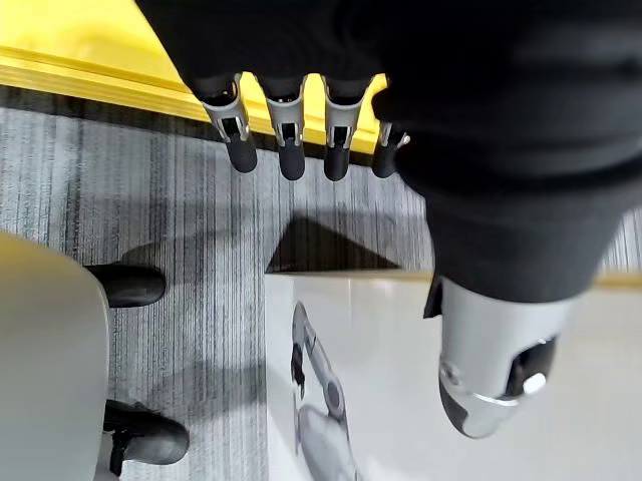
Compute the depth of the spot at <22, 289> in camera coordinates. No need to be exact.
170 mm
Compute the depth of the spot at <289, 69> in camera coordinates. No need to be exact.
71 mm
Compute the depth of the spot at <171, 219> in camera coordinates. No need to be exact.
524 mm
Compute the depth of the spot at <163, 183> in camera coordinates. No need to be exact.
523 mm
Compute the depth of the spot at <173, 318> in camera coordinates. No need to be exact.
515 mm
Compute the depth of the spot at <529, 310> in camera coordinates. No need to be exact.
61 mm
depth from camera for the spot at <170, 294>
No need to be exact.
516 mm
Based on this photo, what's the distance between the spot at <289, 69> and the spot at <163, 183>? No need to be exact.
537 mm
